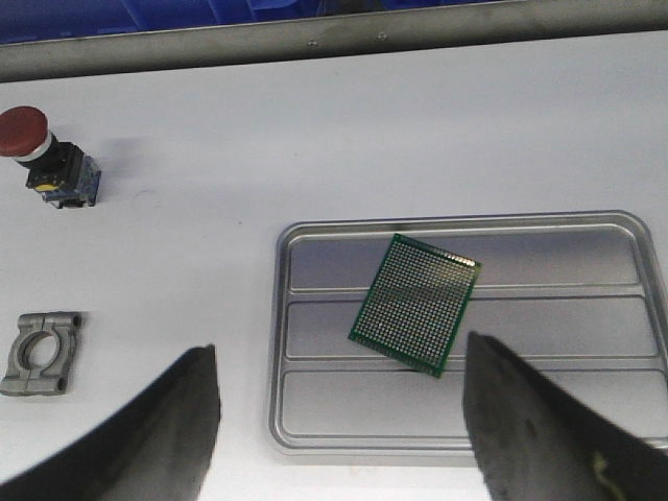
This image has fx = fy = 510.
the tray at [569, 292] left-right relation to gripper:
right
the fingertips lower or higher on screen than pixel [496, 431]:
higher
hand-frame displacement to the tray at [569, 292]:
right 143 mm, down 70 mm, forward 182 mm
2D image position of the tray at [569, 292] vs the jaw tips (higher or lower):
higher
